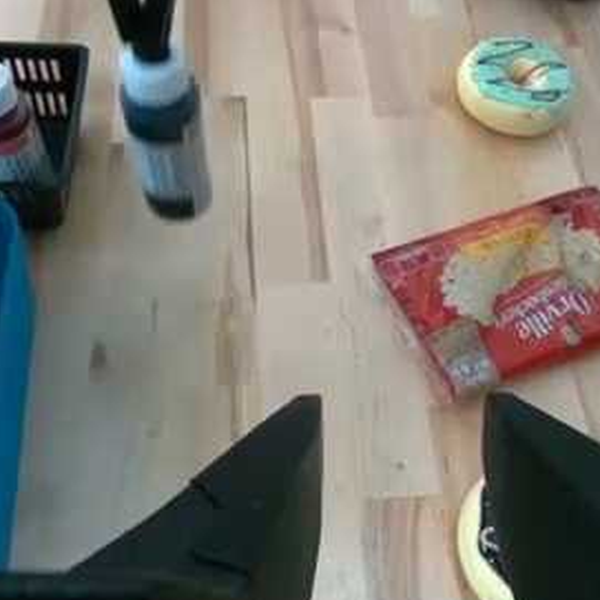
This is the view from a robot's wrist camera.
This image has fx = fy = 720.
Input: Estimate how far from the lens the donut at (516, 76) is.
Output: 49.7 cm
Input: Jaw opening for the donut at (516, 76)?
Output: 7.9 cm
